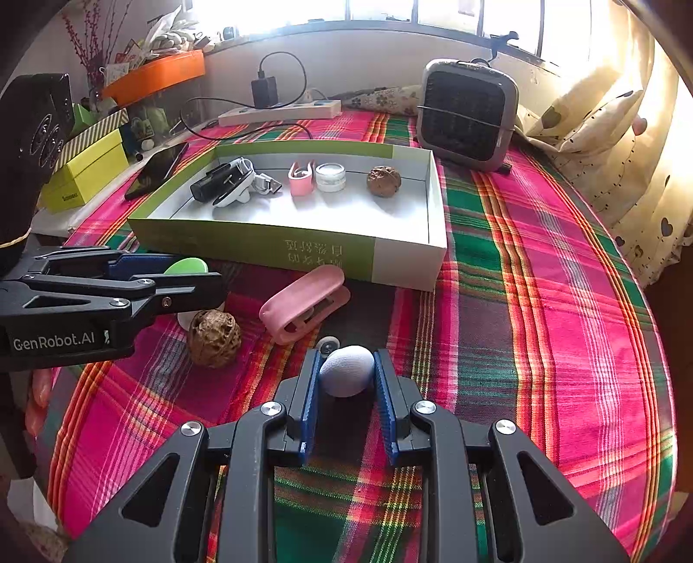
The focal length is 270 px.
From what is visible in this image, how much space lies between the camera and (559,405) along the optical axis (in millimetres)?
104

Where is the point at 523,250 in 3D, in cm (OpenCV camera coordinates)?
(14.8, -3.3, 18.3)

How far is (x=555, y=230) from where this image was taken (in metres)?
0.205

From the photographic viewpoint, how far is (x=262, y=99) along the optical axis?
0.416 metres

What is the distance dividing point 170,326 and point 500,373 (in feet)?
0.646

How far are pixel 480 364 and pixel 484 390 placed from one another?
15mm

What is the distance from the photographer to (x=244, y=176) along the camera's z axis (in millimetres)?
207

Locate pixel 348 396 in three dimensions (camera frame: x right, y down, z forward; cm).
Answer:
(0.2, 4.6, 11.0)

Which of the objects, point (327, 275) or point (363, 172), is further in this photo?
point (363, 172)

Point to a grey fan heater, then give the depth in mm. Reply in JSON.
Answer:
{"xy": [468, 111], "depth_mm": 225}

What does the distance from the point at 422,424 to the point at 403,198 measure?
0.192 meters

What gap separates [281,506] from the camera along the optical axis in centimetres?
8.3

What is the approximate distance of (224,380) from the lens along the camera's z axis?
0.123 metres

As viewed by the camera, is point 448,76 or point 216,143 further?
point 216,143

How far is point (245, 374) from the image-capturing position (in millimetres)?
125

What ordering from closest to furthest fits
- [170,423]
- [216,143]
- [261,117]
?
[170,423]
[216,143]
[261,117]

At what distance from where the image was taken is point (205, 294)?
119mm

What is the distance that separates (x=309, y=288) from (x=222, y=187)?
17.7 centimetres
